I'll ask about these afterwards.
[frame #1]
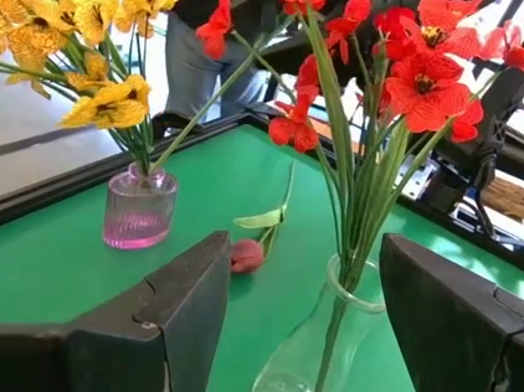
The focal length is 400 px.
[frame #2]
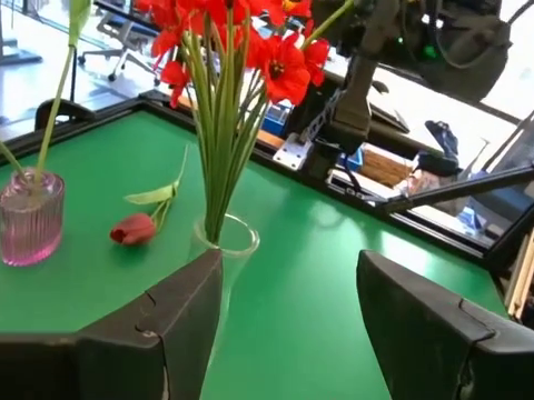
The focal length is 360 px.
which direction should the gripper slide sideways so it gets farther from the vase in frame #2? Right
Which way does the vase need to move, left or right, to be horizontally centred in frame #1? Right
